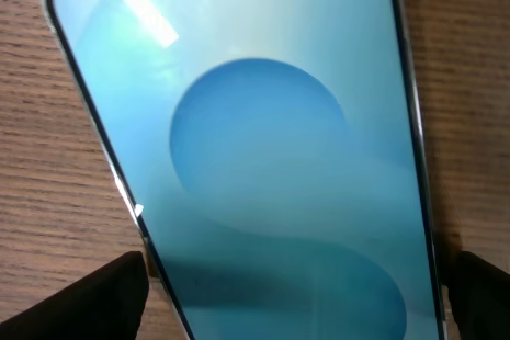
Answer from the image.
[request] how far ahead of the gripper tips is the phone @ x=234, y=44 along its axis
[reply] 0.8 cm.
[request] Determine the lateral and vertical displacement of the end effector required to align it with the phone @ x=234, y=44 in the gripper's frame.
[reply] 1.4 cm to the left / 5.8 cm up.
